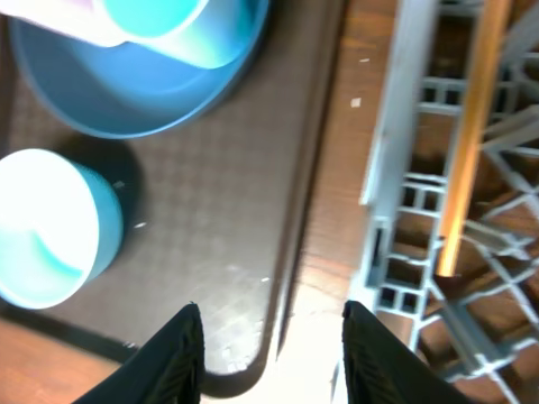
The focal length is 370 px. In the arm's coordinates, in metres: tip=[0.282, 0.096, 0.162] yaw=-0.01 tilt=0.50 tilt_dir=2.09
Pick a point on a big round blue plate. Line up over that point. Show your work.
Big round blue plate: at (122, 91)
Going straight down, the gripper lands at: (329, 249)
Gap right in the image ≈ -0.167 m
Gap up in the image ≈ 0.122 m
Image right, in the arm's axes = (cos(yaw), sin(yaw)) = (cos(-0.01), sin(-0.01)) = (1.000, -0.010)
Image up, in the arm's axes = (-sin(yaw), cos(yaw)) = (0.010, 1.000)
Move = gap right × image right + gap up × image up = -0.167 × (1.000, -0.010) + 0.122 × (0.010, 1.000) = (-0.166, 0.124) m
Goal = tip + move = (0.282, 0.096) + (-0.166, 0.124) = (0.116, 0.220) m
Length of the move = √((-0.166)² + 0.124²) = 0.207 m
Already lined up (within 0.02 m)? 0.207 ≥ 0.02, so no
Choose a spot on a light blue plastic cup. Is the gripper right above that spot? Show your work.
Light blue plastic cup: at (45, 220)
Going straight down, the gripper lands at: (329, 249)
Gap right in the image ≈ -0.252 m
Gap up in the image ≈ 0.013 m
Image right, in the arm's axes = (cos(yaw), sin(yaw)) = (cos(-0.01), sin(-0.01)) = (1.000, -0.010)
Image up, in the arm's axes = (-sin(yaw), cos(yaw)) = (0.010, 1.000)
Move = gap right × image right + gap up × image up = -0.252 × (1.000, -0.010) + 0.013 × (0.010, 1.000) = (-0.252, 0.016) m
Goal = tip + move = (0.282, 0.096) + (-0.252, 0.016) = (0.030, 0.112) m
Length of the move = √((-0.252)² + 0.016²) = 0.253 m
Lined up (within 0.02 m)? 0.253 ≥ 0.02, so no
